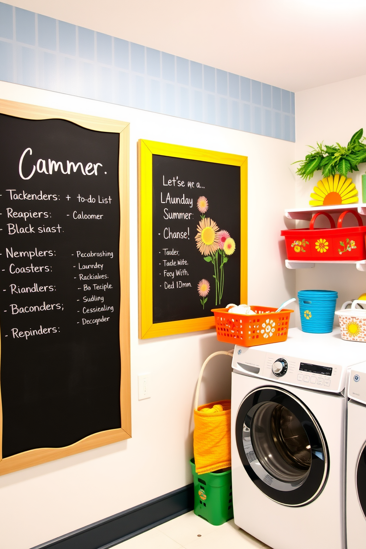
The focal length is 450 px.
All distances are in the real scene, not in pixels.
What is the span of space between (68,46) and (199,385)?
1.81 m

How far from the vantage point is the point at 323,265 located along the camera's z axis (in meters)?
2.94

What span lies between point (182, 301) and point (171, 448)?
808mm

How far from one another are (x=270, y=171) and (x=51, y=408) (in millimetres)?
1933

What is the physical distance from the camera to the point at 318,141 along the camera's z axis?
2.91 m

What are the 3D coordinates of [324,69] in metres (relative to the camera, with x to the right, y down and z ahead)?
(0.82, -1.18, 2.58)

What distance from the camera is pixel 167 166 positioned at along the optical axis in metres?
2.36

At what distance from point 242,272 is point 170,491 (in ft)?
4.30

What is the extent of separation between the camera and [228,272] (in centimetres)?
264

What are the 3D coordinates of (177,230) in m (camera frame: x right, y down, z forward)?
(-0.03, -0.24, 2.41)

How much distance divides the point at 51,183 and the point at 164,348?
40.6 inches

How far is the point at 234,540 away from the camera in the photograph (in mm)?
2236

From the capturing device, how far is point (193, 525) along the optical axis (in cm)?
238

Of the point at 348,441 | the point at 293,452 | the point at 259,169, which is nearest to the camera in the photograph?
the point at 348,441

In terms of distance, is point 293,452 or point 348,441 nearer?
point 348,441

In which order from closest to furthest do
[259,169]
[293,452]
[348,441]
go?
1. [348,441]
2. [293,452]
3. [259,169]

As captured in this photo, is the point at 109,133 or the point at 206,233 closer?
the point at 109,133

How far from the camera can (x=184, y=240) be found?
2.44 meters

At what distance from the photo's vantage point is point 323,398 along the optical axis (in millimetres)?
1895

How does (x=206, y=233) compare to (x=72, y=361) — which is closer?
(x=72, y=361)

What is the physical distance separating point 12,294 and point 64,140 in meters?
0.72

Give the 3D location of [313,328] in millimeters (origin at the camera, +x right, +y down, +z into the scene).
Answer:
(752, 314, 2570)

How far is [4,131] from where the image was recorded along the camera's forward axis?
6.05 ft
